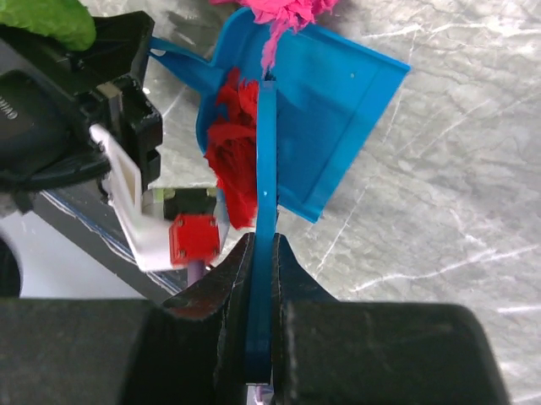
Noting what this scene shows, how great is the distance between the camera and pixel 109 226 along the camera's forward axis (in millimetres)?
388

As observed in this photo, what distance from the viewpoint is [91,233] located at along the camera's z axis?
0.405 metres

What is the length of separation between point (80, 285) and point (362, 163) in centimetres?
45.4

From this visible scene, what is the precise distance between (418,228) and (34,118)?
23.0 centimetres

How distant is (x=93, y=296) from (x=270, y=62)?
1.438ft

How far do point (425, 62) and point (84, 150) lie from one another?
0.186m

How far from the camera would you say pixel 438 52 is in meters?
0.184

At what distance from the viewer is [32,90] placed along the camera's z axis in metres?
0.149

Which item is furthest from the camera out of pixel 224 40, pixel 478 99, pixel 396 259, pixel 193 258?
pixel 396 259

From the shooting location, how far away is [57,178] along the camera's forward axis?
13.9 cm

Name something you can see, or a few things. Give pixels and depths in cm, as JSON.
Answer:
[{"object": "pan", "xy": [330, 101], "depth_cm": 21.7}, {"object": "thin blue sweeper blade", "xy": [265, 160], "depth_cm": 14.3}]

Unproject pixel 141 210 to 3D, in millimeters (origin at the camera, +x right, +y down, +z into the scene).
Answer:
(-61, 4, 150)

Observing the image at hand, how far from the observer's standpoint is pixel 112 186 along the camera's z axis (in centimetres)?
15.5

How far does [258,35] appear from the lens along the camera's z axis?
0.218m

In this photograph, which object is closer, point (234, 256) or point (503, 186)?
point (234, 256)

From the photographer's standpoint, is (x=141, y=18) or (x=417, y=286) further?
(x=417, y=286)

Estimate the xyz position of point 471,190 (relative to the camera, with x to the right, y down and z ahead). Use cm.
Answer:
(12.2, -0.7, 20.7)

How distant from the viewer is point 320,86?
0.710 feet
